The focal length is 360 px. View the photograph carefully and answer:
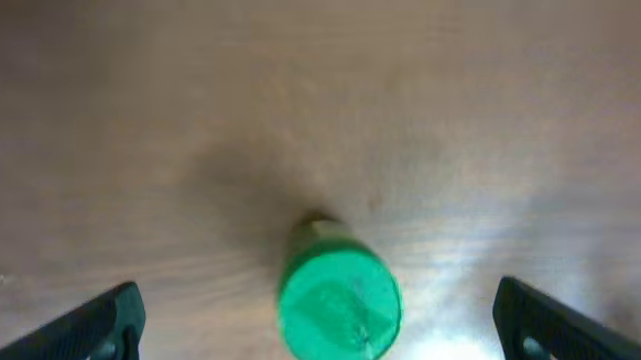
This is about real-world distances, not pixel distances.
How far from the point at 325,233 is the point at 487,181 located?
0.486 feet

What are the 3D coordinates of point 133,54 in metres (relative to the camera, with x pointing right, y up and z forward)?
(-0.131, 0.088, 0.249)

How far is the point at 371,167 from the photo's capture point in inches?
10.74

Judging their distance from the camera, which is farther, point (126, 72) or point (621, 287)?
point (621, 287)

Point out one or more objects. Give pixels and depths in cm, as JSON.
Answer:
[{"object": "green lid", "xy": [338, 309], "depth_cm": 18.7}]

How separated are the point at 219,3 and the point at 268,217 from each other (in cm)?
15.8

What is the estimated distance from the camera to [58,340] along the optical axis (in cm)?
6.6

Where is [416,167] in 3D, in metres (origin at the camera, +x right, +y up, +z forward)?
(0.075, 0.009, 0.277)

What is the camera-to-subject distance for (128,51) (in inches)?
9.77

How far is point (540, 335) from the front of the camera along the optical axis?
7.7 centimetres

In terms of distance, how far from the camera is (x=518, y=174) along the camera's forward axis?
28.7 cm

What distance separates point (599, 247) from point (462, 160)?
14.4cm

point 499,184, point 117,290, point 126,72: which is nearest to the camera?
point 117,290

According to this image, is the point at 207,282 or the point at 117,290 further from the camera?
the point at 207,282

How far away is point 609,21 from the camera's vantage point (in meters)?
0.292

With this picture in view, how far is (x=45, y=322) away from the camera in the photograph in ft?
0.816

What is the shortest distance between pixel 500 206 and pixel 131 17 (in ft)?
1.022

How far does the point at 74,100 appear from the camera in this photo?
0.245 meters
